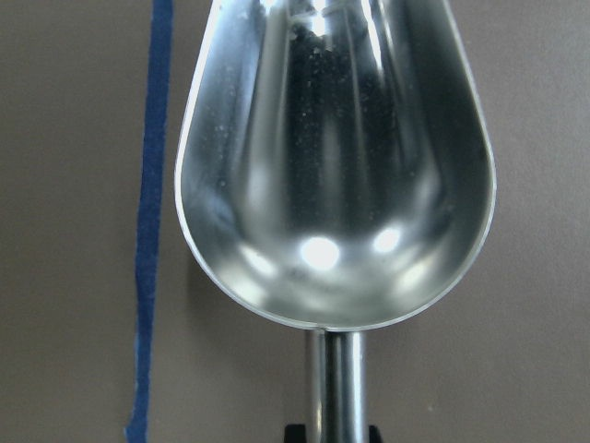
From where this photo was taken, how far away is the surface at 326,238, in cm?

About 14.4 centimetres

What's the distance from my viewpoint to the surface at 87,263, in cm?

About 18.5 centimetres

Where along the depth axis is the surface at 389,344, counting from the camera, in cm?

About 18.3 centimetres

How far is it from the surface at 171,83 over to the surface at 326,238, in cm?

About 10.5 centimetres

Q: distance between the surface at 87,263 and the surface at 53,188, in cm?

About 3.6 centimetres

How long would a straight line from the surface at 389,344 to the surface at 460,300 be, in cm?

About 3.6 centimetres

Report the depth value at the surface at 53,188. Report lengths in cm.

About 18.7 centimetres

